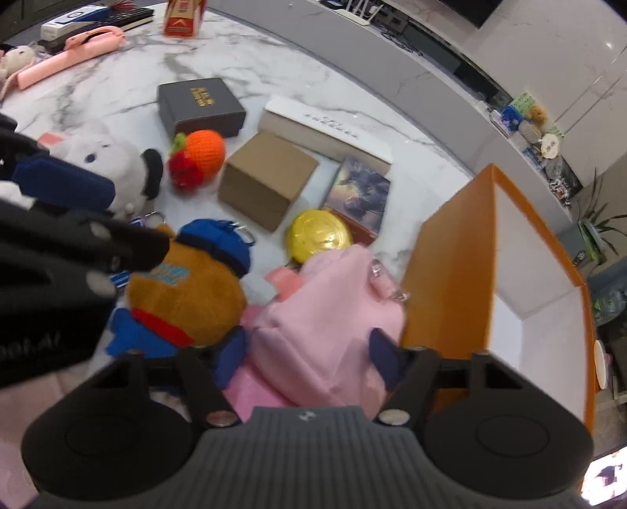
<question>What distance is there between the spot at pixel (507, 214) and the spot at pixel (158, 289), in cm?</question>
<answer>Roughly 32.1 cm.</answer>
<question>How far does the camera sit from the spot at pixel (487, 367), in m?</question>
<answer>Roughly 0.073 m.</answer>
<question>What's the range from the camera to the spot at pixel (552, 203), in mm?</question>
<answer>Roughly 1276 mm.</answer>
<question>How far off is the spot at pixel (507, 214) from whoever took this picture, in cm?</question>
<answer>Roughly 26.4 cm.</answer>
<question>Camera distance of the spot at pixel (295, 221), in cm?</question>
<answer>Roughly 22.9 cm.</answer>
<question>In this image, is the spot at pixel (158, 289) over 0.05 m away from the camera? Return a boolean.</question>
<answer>True</answer>
